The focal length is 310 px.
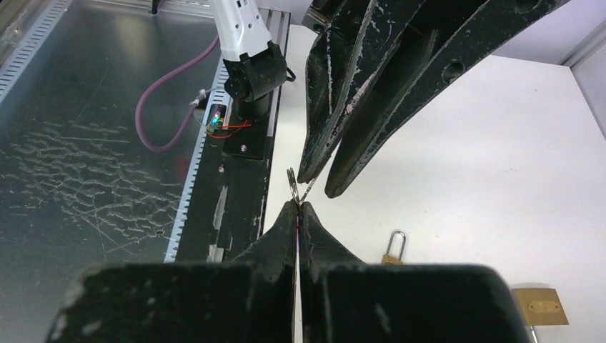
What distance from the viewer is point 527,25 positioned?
117 mm

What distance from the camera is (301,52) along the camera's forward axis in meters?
0.67

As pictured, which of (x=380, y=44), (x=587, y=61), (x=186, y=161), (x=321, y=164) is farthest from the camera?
(x=587, y=61)

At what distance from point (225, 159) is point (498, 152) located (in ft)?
1.72

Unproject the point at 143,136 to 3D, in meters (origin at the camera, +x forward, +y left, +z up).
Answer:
(0.517, 0.265, 0.061)

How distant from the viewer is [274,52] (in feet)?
1.49

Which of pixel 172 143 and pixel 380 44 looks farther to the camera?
pixel 172 143

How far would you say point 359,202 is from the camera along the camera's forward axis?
51.6 cm

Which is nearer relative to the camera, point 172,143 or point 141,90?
point 172,143

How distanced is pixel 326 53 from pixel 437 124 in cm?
52.2

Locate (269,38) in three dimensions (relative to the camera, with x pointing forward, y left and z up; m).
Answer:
(0.443, 0.046, 0.192)

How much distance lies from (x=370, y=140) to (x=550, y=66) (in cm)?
87.7

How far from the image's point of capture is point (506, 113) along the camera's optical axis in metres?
0.66

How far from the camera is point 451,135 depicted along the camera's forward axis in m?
0.61

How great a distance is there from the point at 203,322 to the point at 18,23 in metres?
0.86

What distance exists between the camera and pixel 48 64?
57.2 cm

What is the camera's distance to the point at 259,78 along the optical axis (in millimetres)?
450

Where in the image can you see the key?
(292,186)
